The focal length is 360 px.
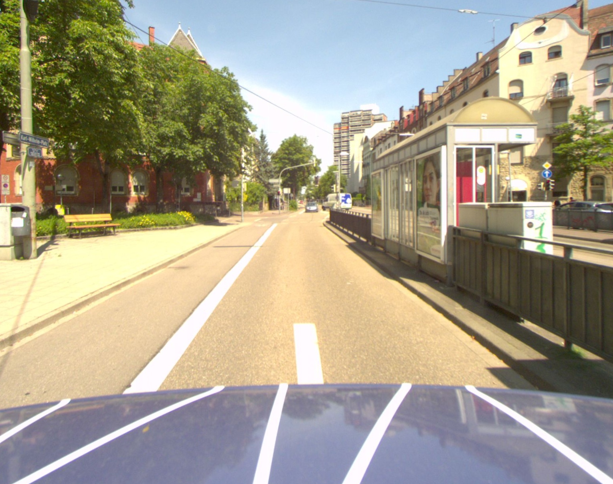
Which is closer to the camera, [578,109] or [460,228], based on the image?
[460,228]

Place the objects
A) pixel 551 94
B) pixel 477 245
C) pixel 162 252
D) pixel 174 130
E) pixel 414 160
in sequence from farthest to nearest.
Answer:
pixel 551 94, pixel 174 130, pixel 162 252, pixel 414 160, pixel 477 245

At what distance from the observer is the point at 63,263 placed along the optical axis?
877 cm

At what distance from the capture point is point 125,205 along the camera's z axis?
34.2 m

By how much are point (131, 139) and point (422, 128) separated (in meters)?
57.1

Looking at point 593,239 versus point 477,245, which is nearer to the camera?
point 477,245

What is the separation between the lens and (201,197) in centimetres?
3841

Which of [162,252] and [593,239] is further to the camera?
[593,239]

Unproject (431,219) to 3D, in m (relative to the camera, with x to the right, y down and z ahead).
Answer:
(2.07, -0.39, 6.22)

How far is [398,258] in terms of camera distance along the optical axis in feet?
28.0

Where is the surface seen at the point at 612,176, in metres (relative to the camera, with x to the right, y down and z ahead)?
(28.15, -6.23, 34.98)

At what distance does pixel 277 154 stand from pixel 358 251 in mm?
61160

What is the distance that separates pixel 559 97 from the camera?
35672mm

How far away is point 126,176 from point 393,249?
32.6 meters

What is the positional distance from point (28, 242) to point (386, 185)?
8856 mm

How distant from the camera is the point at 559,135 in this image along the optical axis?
36.7 metres

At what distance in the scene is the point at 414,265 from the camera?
746cm

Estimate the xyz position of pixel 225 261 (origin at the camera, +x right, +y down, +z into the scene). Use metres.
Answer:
(-2.30, 0.52, 10.16)

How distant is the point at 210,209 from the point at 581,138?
3765 centimetres

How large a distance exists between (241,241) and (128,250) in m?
4.99

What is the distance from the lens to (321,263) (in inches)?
381

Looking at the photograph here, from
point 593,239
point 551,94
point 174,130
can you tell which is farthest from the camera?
point 551,94

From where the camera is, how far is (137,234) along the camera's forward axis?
15.6 metres
